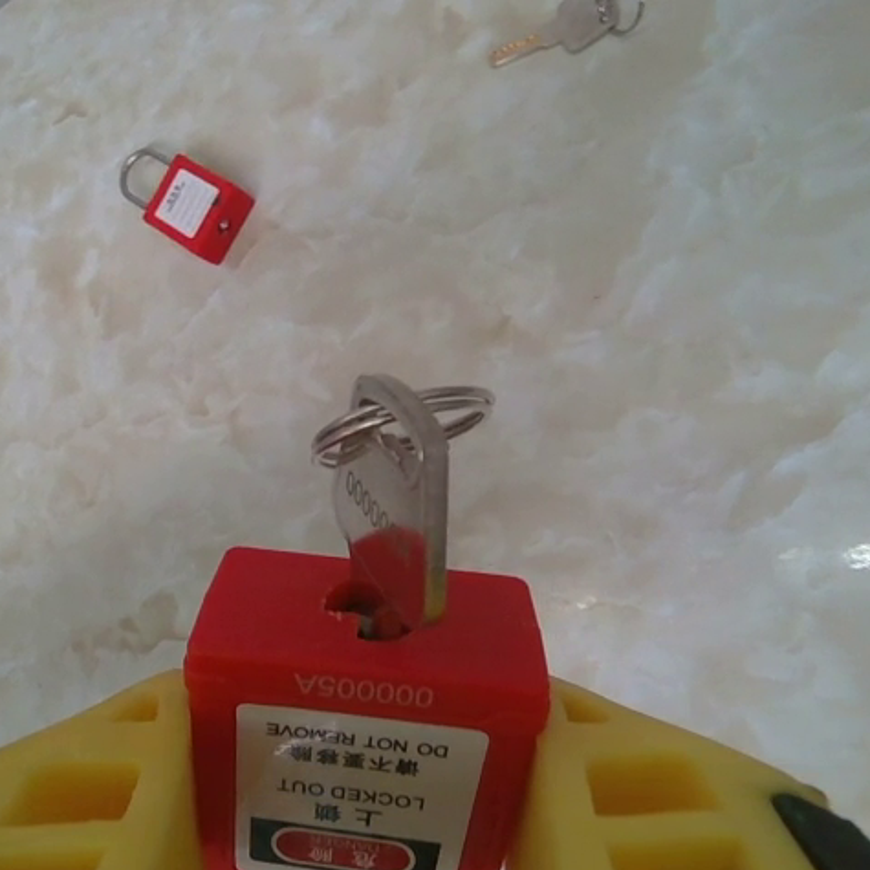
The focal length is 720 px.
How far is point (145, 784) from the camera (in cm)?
6.6
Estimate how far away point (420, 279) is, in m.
0.315
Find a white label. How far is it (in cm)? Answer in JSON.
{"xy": [345, 795], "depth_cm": 8.0}
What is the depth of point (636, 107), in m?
0.280
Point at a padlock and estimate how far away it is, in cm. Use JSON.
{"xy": [198, 209], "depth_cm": 35.3}
